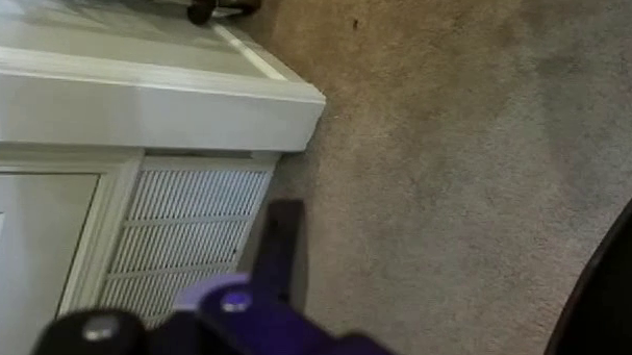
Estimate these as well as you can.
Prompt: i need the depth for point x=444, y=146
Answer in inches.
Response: Around 53.8 in.

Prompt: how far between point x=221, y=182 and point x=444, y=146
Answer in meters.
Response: Around 0.504 m.

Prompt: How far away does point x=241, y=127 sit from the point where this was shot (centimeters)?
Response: Around 147.3 cm.

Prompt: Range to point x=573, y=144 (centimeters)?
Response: Around 117.6 cm.

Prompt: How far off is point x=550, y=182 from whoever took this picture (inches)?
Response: Around 47.5 in.

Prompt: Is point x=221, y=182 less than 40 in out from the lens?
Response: Nope.

